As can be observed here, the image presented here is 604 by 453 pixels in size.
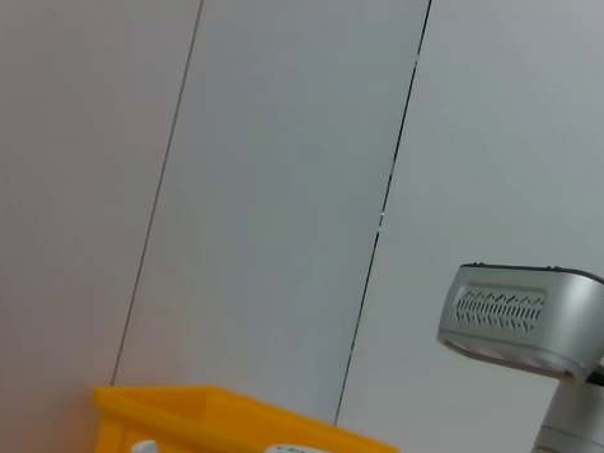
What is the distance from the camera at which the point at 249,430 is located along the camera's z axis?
2.113 ft

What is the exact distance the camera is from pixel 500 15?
0.931 meters

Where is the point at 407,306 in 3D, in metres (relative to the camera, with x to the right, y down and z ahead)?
(0.127, 0.096, 0.928)

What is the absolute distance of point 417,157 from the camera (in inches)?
37.32

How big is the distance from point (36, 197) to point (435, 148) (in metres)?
0.549

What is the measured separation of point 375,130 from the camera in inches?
35.89

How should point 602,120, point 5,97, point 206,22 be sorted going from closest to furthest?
point 5,97
point 206,22
point 602,120

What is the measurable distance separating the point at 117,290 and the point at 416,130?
489mm

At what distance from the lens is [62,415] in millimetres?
562

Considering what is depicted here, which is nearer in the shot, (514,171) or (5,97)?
(5,97)

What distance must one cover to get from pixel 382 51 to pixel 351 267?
0.253 metres

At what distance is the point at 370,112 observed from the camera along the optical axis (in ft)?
2.937

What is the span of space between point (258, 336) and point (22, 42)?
382mm

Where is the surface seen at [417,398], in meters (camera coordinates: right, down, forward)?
(0.136, 0.204, 0.907)

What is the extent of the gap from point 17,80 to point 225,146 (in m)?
0.220

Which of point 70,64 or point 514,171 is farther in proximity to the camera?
point 514,171

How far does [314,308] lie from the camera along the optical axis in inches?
33.71

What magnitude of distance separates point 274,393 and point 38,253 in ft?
1.193

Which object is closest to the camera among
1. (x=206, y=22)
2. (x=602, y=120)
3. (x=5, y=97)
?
(x=5, y=97)

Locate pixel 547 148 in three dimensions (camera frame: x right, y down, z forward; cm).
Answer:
(28.0, -8.9, 88.4)

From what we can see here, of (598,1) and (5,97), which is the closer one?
(5,97)

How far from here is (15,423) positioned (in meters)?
0.526

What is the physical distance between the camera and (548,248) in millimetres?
868
